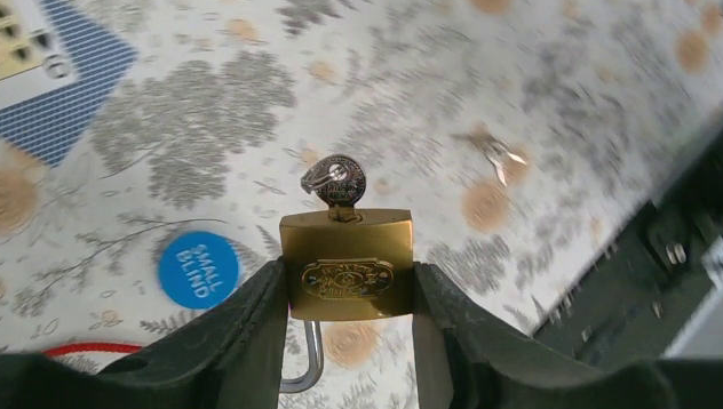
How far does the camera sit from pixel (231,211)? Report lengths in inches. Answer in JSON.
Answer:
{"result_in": 13}
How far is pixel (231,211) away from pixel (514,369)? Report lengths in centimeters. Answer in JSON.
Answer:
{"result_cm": 28}
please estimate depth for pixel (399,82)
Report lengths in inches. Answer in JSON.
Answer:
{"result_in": 14}
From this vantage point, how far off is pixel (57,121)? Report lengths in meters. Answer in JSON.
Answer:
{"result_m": 0.29}
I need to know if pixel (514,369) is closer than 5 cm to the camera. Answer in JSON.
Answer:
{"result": false}
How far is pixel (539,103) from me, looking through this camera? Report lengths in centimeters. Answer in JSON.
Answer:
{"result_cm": 40}
